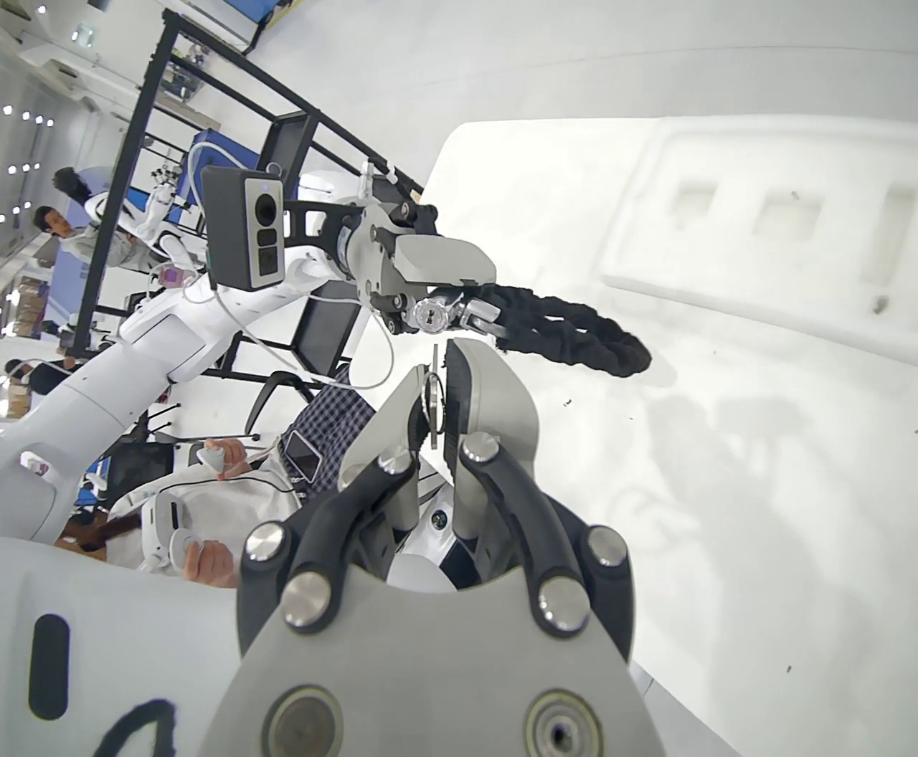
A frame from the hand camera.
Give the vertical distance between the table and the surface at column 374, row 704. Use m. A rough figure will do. 0.42
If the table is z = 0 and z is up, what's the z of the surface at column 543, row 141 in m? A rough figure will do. 0.00
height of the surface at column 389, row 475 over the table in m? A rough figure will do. 0.40
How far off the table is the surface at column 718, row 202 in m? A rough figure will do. 0.03
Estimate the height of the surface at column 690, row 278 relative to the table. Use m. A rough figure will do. 0.03
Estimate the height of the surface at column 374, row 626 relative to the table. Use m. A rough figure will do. 0.42
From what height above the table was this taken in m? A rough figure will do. 0.46
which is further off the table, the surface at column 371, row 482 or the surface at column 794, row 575 surface at column 371, row 482
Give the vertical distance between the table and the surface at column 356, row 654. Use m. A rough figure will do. 0.42
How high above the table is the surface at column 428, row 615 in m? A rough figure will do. 0.41
